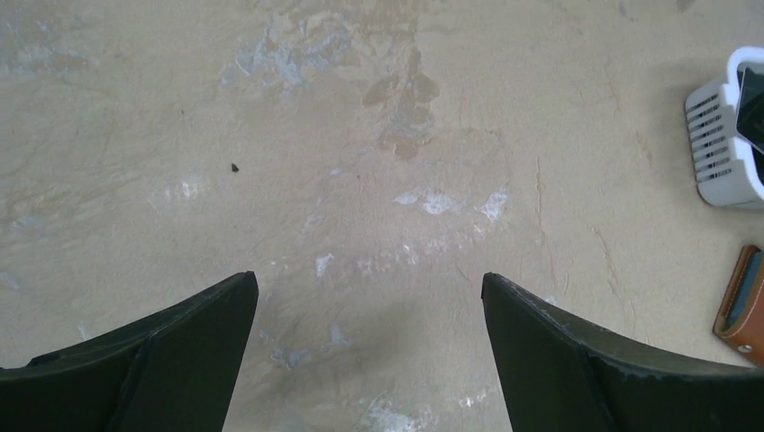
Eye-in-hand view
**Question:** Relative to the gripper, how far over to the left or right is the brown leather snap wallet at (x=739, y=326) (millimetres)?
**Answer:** Close to 223 millimetres to the right.

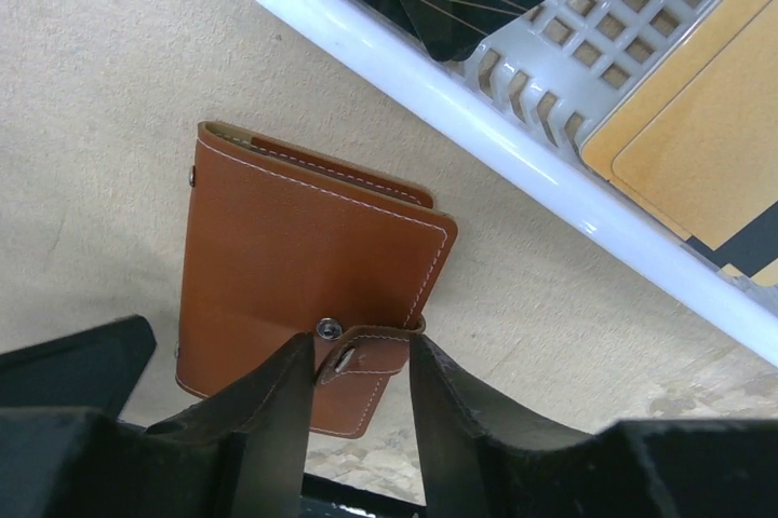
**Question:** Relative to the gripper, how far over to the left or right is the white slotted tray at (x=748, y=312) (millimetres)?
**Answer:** Close to 90 millimetres to the right.

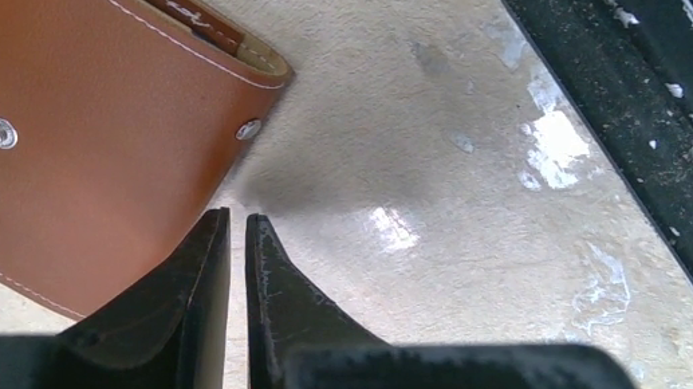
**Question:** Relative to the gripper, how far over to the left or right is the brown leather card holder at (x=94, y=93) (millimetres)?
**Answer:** Close to 33 millimetres to the left.

